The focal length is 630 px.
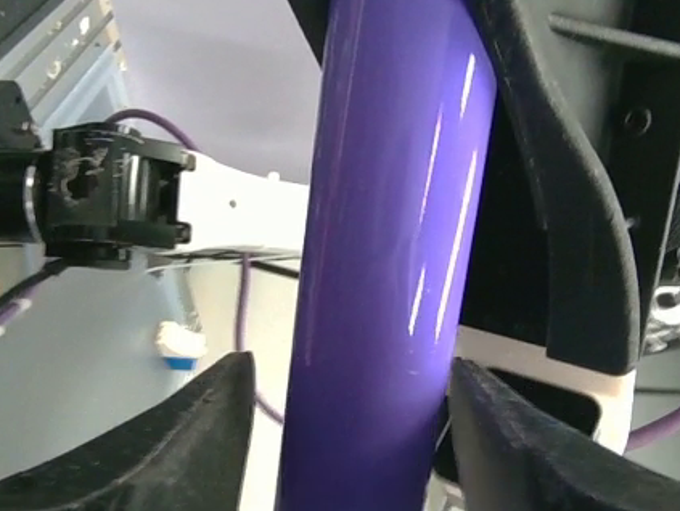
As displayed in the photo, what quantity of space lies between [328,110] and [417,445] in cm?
6.5

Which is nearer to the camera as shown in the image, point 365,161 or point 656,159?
point 365,161

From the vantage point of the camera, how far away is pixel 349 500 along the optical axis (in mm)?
117

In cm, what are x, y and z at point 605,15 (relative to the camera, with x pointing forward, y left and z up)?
(13.0, -5.5, 4.9)

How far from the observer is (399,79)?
0.347ft

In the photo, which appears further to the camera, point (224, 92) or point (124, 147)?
point (224, 92)

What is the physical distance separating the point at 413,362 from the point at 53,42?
21.25 inches

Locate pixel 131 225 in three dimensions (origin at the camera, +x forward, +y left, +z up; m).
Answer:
(0.375, 0.123, 0.017)

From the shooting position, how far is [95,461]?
80mm

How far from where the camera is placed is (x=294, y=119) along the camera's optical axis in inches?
27.70

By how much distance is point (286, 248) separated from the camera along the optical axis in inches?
18.00

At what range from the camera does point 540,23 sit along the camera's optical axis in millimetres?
111

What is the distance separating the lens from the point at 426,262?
4.38 inches

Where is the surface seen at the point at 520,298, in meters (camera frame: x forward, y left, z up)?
(0.174, -0.050, -0.012)

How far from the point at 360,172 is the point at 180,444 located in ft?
0.173

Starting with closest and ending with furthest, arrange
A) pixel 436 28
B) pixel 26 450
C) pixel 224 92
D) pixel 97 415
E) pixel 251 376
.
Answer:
1. pixel 436 28
2. pixel 251 376
3. pixel 26 450
4. pixel 97 415
5. pixel 224 92

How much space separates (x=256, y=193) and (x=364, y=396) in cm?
33.5

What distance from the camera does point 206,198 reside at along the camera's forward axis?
0.408m

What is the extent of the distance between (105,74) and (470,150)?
611 millimetres

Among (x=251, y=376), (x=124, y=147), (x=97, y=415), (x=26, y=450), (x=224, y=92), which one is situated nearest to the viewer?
(x=251, y=376)

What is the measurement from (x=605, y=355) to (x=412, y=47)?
0.300ft

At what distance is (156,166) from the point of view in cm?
39.0

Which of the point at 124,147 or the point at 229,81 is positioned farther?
the point at 229,81
